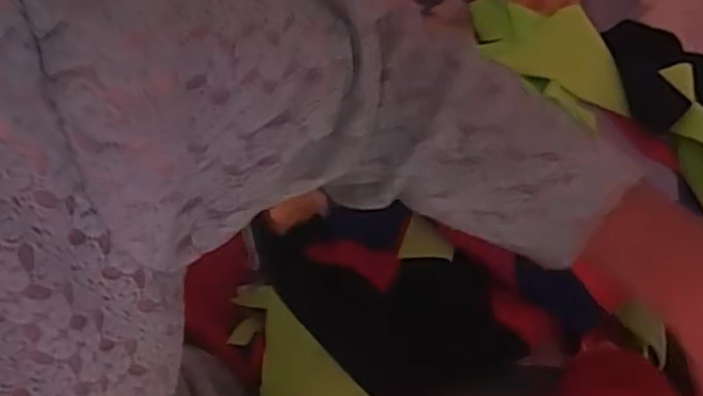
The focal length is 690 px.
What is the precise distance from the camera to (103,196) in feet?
0.692

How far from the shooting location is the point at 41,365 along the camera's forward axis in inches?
9.25

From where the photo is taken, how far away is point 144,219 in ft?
0.750

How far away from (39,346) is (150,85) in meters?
0.102

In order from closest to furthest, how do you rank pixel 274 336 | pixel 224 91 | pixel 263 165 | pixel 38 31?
pixel 38 31, pixel 224 91, pixel 263 165, pixel 274 336

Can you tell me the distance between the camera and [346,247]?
23.40 inches

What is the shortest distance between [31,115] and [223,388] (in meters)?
0.405

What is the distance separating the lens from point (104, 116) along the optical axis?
0.624 ft

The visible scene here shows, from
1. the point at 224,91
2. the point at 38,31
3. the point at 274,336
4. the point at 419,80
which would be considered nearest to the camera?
the point at 38,31

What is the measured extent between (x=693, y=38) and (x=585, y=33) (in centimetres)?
15.0

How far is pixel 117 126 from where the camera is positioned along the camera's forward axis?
0.195m

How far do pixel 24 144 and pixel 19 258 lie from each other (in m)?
0.039

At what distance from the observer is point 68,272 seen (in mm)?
225

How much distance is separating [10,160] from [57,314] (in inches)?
2.47

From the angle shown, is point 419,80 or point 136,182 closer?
point 136,182

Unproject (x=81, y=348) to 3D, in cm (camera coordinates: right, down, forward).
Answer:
(-9.8, 5.5, 24.4)

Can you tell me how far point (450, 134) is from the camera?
314mm

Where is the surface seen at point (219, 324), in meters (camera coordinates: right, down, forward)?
(-0.109, 0.104, 0.563)

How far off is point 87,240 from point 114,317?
4.5cm

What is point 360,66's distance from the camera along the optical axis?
1.027 feet

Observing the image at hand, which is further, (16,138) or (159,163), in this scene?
(159,163)

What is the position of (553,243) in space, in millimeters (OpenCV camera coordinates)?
(87, 20, 307)
